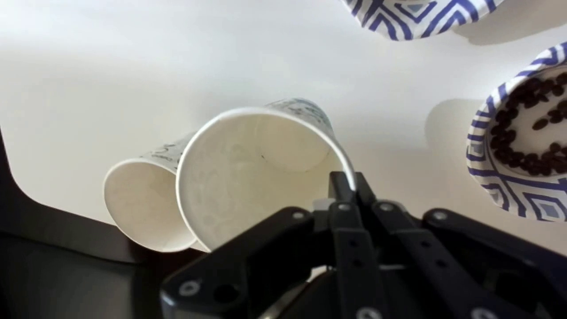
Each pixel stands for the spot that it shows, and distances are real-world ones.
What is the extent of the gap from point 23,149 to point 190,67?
0.901 ft

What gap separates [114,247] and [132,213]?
0.631 meters

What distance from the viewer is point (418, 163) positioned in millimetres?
317

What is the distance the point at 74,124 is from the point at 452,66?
0.407 metres

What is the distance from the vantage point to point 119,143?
381 mm

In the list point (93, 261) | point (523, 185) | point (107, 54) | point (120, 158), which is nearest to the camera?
point (523, 185)

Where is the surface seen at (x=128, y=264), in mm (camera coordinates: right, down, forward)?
(-406, 268, 837)

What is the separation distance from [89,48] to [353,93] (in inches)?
10.79

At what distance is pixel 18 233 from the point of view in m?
0.866

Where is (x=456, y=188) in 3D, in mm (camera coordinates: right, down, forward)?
(167, 27, 320)

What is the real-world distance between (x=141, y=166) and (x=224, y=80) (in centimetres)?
11.6

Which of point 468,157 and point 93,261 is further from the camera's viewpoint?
point 93,261

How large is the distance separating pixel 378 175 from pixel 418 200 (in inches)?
1.96

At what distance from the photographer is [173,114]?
1.146 ft

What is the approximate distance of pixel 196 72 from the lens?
12.73 inches

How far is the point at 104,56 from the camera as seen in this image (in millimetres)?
337

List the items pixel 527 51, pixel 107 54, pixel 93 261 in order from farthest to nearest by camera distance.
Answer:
pixel 93 261
pixel 107 54
pixel 527 51

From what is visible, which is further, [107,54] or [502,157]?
[107,54]

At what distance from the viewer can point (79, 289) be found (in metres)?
0.882

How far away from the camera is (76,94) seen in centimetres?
36.5

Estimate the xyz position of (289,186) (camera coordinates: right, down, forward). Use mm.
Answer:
(3, 19, 247)

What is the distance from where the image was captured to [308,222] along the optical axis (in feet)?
0.391

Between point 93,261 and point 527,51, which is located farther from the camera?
point 93,261
